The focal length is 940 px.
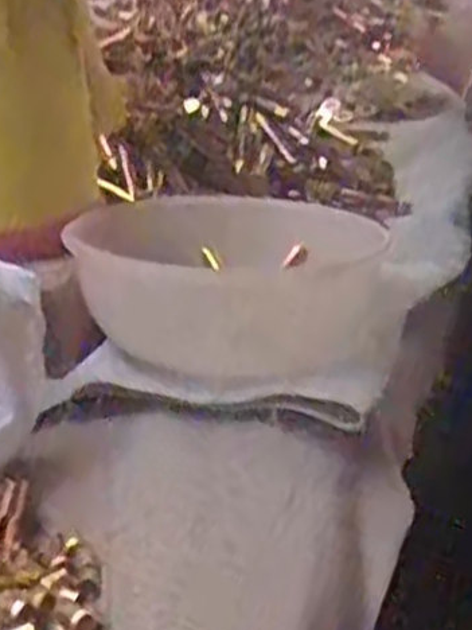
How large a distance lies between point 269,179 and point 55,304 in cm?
23.5

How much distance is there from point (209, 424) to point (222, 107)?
0.292 meters

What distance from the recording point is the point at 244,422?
406 millimetres

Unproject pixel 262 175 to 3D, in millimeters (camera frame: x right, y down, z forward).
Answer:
(18, -92, 641)

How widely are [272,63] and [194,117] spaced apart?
1.055 feet

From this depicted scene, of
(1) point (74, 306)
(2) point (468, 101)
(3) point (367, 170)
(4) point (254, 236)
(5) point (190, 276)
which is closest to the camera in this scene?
(5) point (190, 276)

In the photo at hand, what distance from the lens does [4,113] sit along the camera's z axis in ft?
1.476

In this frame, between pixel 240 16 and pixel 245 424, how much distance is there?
1.958 feet

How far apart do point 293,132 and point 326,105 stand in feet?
0.623

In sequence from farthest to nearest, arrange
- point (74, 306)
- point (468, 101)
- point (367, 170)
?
point (468, 101) → point (367, 170) → point (74, 306)

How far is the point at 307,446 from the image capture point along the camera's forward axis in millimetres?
400

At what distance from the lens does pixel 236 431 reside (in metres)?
0.406

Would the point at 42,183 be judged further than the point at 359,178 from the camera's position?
No

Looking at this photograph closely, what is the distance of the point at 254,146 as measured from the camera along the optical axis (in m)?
0.649

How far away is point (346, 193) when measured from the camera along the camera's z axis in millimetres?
672

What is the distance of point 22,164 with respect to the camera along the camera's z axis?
0.463 meters

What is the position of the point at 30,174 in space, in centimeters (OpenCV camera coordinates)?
(-9.8, -6.6, 46.8)

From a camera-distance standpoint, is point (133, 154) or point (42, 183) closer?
point (42, 183)

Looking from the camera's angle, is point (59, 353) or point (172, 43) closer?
point (59, 353)

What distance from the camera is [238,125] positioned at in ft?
2.118

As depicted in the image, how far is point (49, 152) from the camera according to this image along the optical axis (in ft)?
1.545

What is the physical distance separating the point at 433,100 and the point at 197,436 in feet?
1.805

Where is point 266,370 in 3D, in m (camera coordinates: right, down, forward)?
(0.014, 0.025, 0.416)
